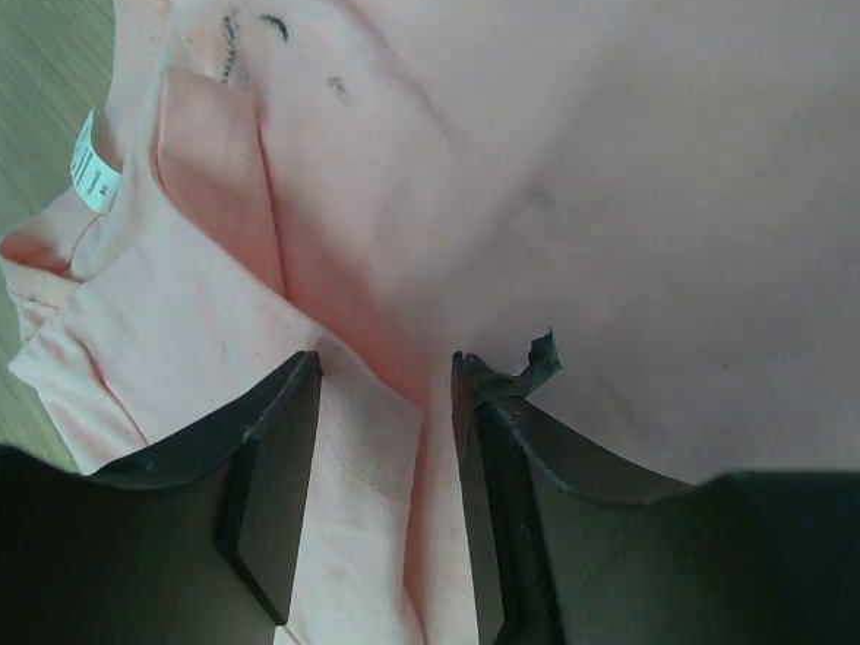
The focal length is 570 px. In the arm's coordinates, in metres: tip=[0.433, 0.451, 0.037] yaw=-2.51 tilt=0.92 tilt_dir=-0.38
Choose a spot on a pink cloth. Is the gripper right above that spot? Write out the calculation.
Pink cloth: pixel (400, 155)
Going straight down, the gripper lands at: (412, 352)
Offset right in the picture ≈ -0.004 m
Offset up in the picture ≈ 0.054 m
Picture right, in the arm's axes = (cos(yaw), sin(yaw)) = (cos(-2.51), sin(-2.51)) = (-0.807, -0.590)
Picture up, in the arm's axes = (-sin(yaw), cos(yaw)) = (0.590, -0.807)
Move = offset right × picture right + offset up × picture up = -0.004 × (-0.807, -0.590) + 0.054 × (0.590, -0.807) = (0.035, -0.041) m
Target = tip + move = (0.433, 0.451) + (0.035, -0.041) = (0.468, 0.410) m
Length of the move = √(0.035² + (-0.041)²) = 0.054 m
Lined up (within 0.02 m)? 0.054 ≥ 0.02, so no
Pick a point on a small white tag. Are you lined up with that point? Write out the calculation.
Small white tag: pixel (94, 177)
Going straight down, the gripper lands at: (412, 352)
Offset right in the picture ≈ -0.145 m
Offset up in the picture ≈ 0.051 m
Picture right, in the arm's axes = (cos(yaw), sin(yaw)) = (cos(-2.51), sin(-2.51)) = (-0.807, -0.590)
Picture up, in the arm's axes = (-sin(yaw), cos(yaw)) = (0.590, -0.807)
Move = offset right × picture right + offset up × picture up = -0.145 × (-0.807, -0.590) + 0.051 × (0.590, -0.807) = (0.147, 0.044) m
Target = tip + move = (0.433, 0.451) + (0.147, 0.044) = (0.580, 0.495) m
Length of the move = √(0.147² + 0.044²) = 0.153 m
Lined up (within 0.02 m)? 0.153 ≥ 0.02, so no
